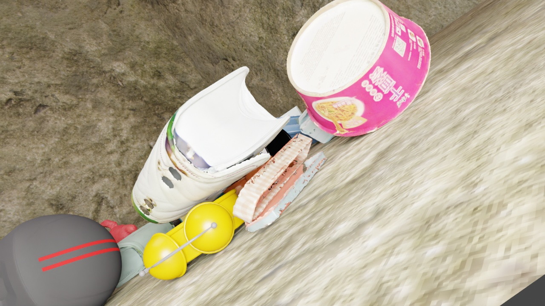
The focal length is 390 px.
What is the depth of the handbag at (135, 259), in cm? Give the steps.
Endpoints: (164, 223), (118, 287)
Actual span ≈ 14.9 cm
Span in pixels = √((164 − 118)² + (287 − 223)²) = 79 px
Distance from the camera = focal length × actual span / span in pixels = 390 × 14.9 / 79 = 73.6 cm
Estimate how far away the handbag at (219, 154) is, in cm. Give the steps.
Endpoints: (144, 219), (287, 116)
Actual span ≈ 20.3 cm
Span in pixels = √((287 − 144)² + (219 − 116)²) = 176 px
Distance from the camera = focal length × actual span / span in pixels = 390 × 20.3 / 176 = 45.0 cm
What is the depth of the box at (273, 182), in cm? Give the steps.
Endpoints: (311, 139), (241, 219)
Actual span ≈ 12.1 cm
Span in pixels = √((311 − 241)² + (219 − 139)²) = 106 px
Distance from the camera = focal length × actual span / span in pixels = 390 × 12.1 / 106 = 44.5 cm
